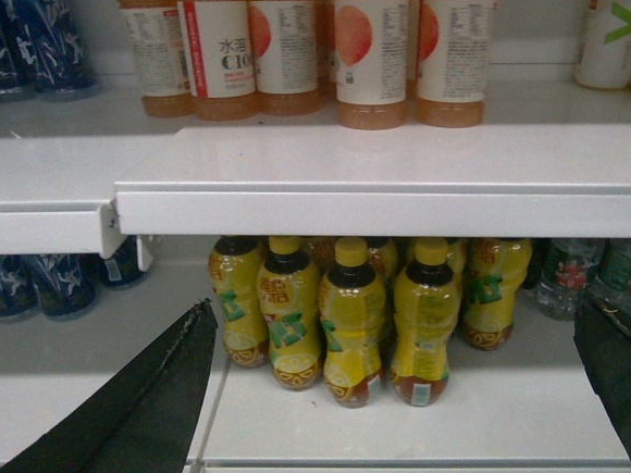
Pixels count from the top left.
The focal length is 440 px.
the yellow tea bottles offset from fingertips = left by 0.5 centimetres; down by 22.5 centimetres; forward by 23.6 centimetres
